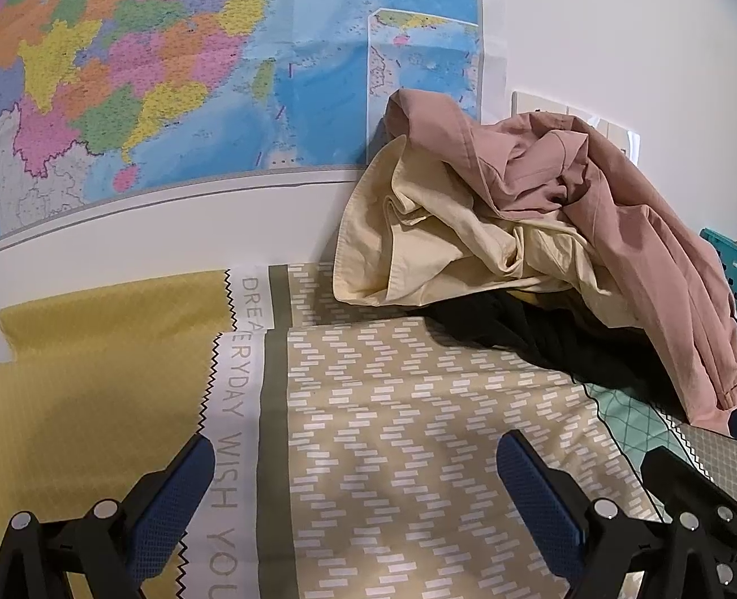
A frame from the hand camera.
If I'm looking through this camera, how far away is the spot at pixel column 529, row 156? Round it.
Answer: 26 centimetres
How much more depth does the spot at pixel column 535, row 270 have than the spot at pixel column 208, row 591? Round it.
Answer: 17 centimetres
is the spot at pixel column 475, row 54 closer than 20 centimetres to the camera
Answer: no
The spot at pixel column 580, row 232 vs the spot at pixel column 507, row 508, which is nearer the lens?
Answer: the spot at pixel column 507, row 508
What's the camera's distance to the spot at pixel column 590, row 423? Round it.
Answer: 25 centimetres
